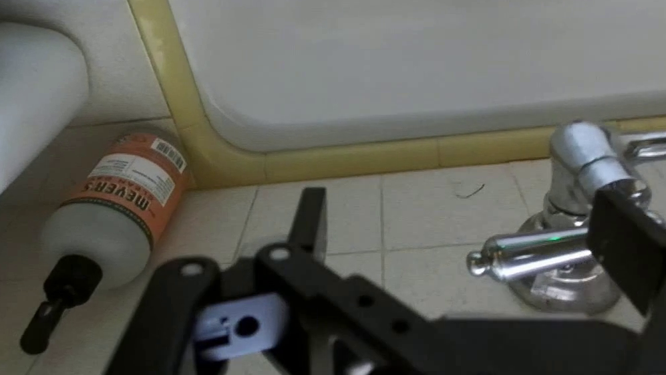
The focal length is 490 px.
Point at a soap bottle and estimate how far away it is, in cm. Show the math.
Pixel: (102, 230)
Endpoints: (56, 210), (134, 277)
Size in the image = √((134 - 56)² + (277 - 210)²) = 103 px
True size ≈ 6.5 cm
Depth = focal length × true size / size in the image = 490 × 6.5 / 103 = 30.9 cm
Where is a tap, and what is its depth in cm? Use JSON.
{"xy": [538, 259], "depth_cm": 20.6}
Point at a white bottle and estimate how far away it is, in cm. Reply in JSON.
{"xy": [10, 89], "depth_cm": 29.7}
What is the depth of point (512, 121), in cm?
42.2
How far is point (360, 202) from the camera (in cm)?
39.6
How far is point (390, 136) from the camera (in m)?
0.431
